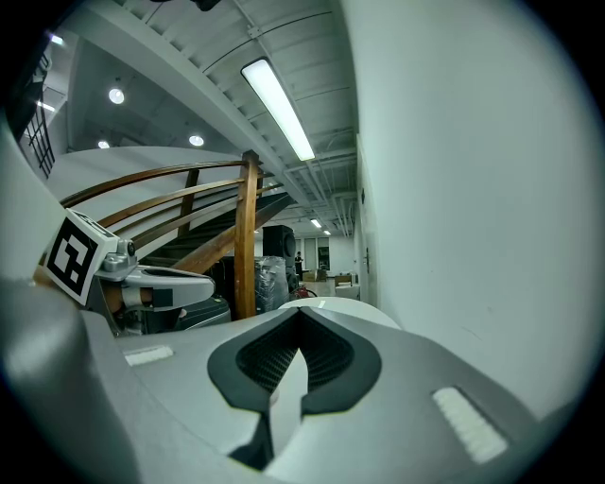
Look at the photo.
Question: The spot at pixel <210, 221> or the spot at pixel <388, 221>, which one's closer?
Answer: the spot at pixel <388, 221>

Question: Which of the spot at pixel <209, 137> and the spot at pixel <172, 198> is the camera farther from?
Answer: the spot at pixel <209, 137>

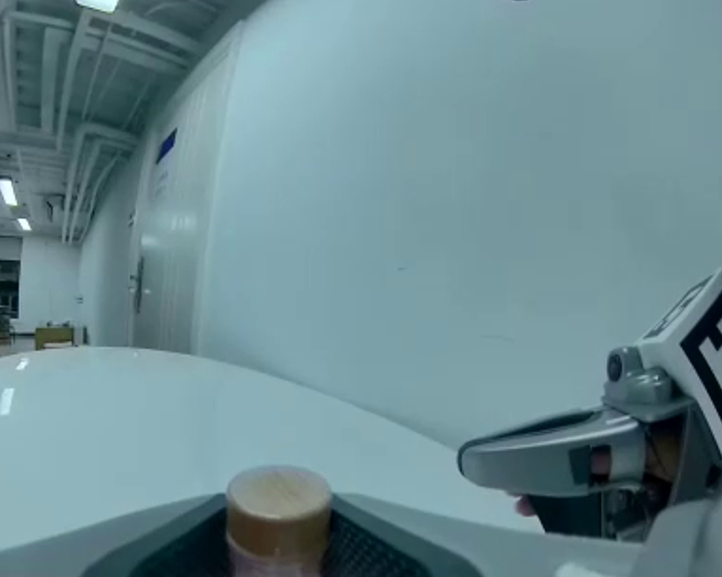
Question: The spot at pixel <287, 176> or the spot at pixel <110, 214>, which one's closer?
Answer: the spot at pixel <287, 176>

Question: Which of the spot at pixel <440, 323> and the spot at pixel <281, 106> is the camera farther from?
Answer: the spot at pixel <281, 106>

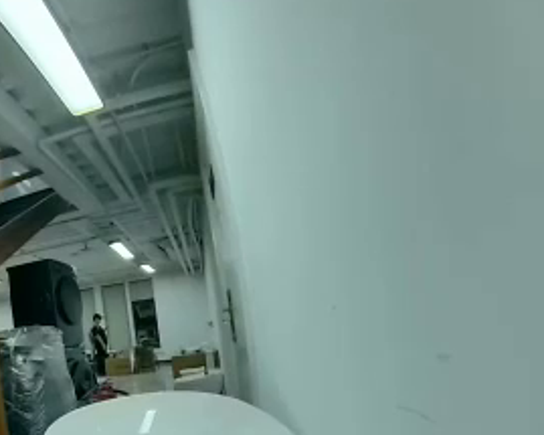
Question: The spot at pixel <324, 296> or the spot at pixel <120, 264>, which one's closer?
Answer: the spot at pixel <324, 296>

Question: Which of the spot at pixel <332, 276> and the spot at pixel <217, 237> is the camera farther from?
Answer: the spot at pixel <217, 237>

